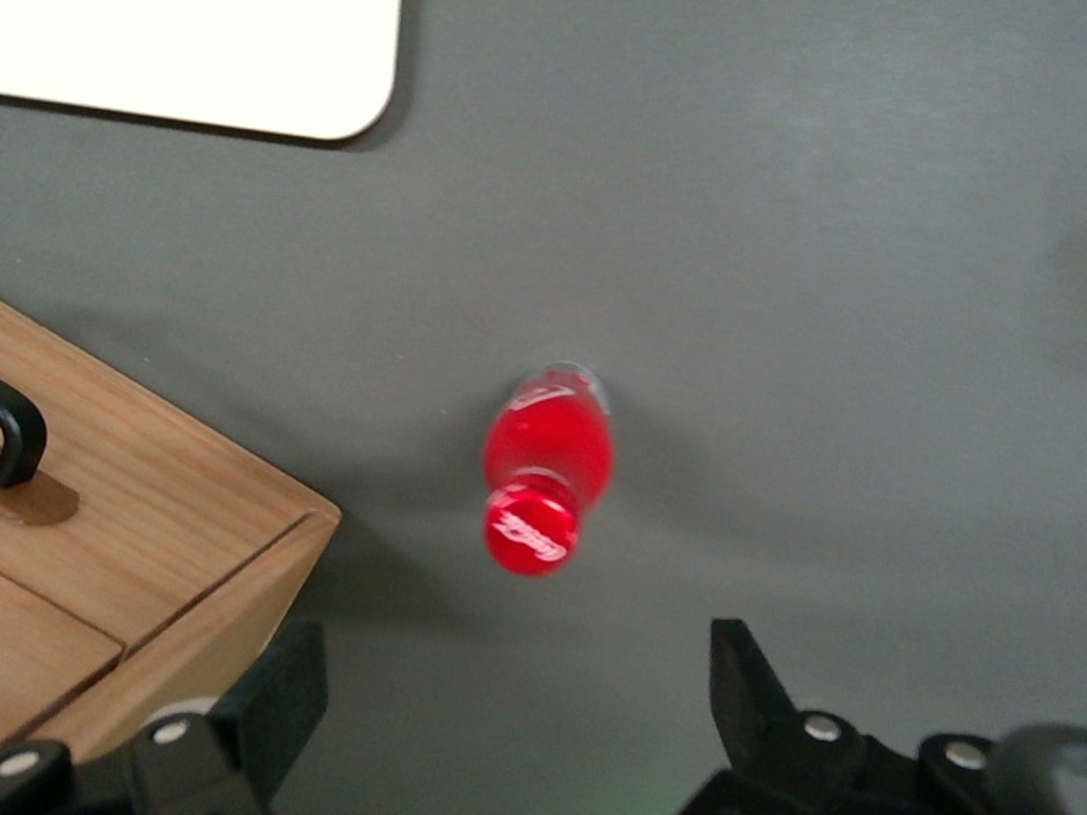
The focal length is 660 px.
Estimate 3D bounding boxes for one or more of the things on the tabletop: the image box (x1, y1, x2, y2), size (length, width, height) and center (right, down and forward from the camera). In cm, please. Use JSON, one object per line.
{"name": "red bottle", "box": [484, 363, 613, 576], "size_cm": [4.7, 3.9, 18.5], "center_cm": [0.3, 1.0, 27.5]}

